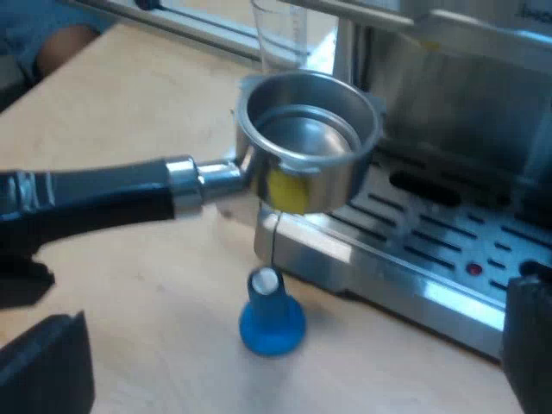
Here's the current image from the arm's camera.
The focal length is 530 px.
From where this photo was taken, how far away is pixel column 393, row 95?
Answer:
It's roughly 41.2 centimeters from the lens.
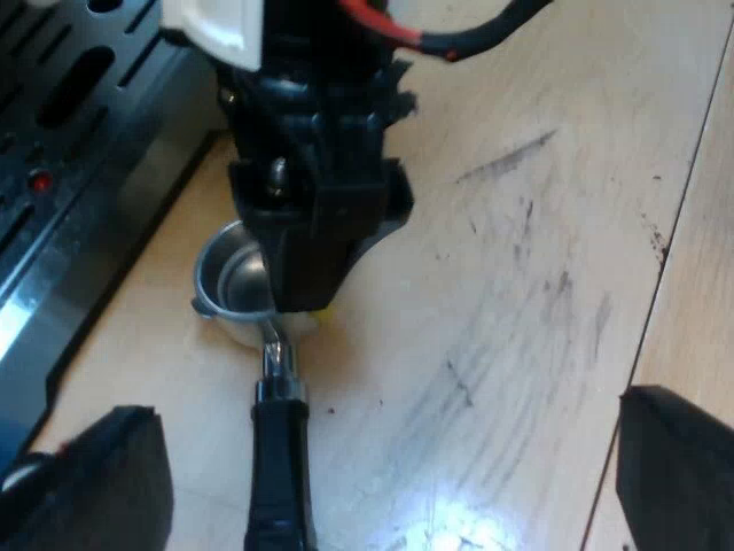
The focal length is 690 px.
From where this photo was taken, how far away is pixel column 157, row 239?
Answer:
It's roughly 36.8 centimeters from the lens.
